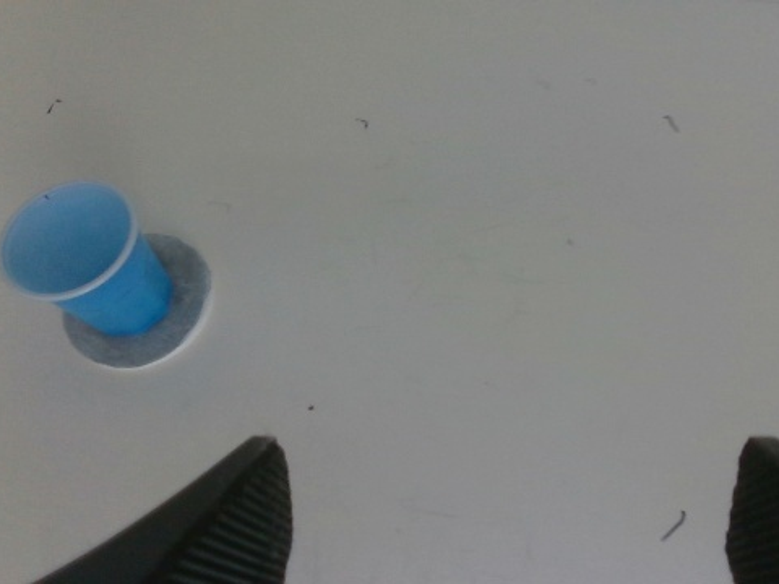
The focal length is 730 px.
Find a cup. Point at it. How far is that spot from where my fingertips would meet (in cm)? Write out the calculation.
Where the fingertips would meet: at (514, 486), depth ≈ 11.9 cm
Cup: at (78, 260), depth ≈ 40.2 cm
Forward = object depth - fingertip depth = 40.2 - 11.9 = 28.3 cm
Right of the fingertips ≈ -22.2 cm
Down from the fingertips ≈ -4.8 cm
Distance = sqrt(forward^2 + right^2 + down^2) = sqrt(28.3^2 + (-22.2)^2 + (-4.8)^2) = 36.3 cm
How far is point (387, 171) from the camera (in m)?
0.501
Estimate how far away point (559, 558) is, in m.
0.390
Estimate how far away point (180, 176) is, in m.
0.500
